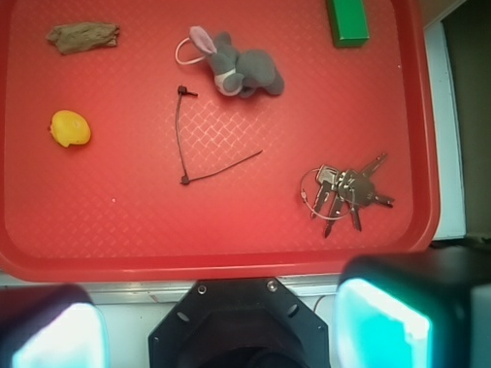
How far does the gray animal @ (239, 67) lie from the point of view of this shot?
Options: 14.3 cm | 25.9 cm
25.9 cm
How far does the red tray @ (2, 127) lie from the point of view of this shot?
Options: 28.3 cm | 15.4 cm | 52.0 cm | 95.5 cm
28.3 cm
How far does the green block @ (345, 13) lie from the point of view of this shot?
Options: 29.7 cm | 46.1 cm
29.7 cm
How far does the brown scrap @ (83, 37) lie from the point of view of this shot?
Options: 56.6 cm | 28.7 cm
28.7 cm
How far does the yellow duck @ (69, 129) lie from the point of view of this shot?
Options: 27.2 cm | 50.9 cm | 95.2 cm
27.2 cm
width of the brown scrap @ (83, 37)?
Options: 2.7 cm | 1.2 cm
2.7 cm
